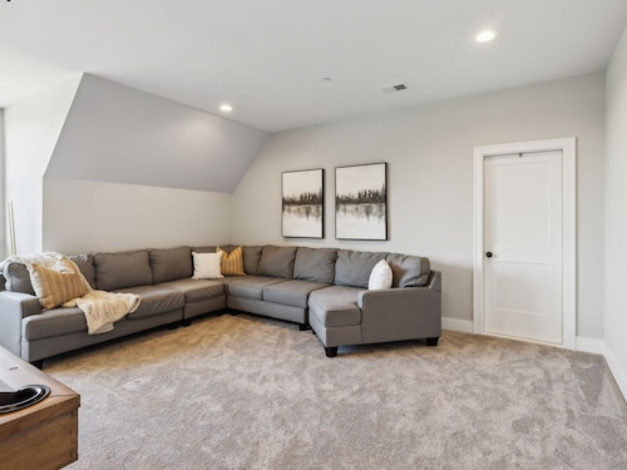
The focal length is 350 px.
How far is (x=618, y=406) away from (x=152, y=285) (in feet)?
14.9

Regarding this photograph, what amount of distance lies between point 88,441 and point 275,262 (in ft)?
10.2

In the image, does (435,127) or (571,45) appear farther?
(435,127)

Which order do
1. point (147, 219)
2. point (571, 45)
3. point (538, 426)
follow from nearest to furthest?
point (538, 426) → point (571, 45) → point (147, 219)

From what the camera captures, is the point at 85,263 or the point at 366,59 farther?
the point at 85,263

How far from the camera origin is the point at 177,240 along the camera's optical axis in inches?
204

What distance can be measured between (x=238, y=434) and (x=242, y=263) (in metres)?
3.31

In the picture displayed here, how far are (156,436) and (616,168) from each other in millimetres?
3695

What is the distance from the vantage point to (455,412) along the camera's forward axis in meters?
2.27

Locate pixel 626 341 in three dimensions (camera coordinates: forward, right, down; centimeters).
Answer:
(241, 217, 74)

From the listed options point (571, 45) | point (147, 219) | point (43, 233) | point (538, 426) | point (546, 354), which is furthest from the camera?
point (147, 219)

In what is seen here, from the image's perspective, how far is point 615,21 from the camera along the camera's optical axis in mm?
2313

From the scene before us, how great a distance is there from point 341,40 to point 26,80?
10.2 feet

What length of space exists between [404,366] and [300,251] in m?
2.26

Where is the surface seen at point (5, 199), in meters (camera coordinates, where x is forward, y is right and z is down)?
(4.39, -3.70, -0.43)

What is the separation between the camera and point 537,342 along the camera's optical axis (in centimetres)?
348

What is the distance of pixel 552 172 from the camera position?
133 inches

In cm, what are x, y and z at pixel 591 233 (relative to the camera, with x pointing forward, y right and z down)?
(318, 256, -1)

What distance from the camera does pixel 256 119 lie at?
15.5ft

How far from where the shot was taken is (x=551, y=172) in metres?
3.38

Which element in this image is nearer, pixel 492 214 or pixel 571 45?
pixel 571 45

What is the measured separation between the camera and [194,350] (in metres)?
3.42

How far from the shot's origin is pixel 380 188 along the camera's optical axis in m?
4.30
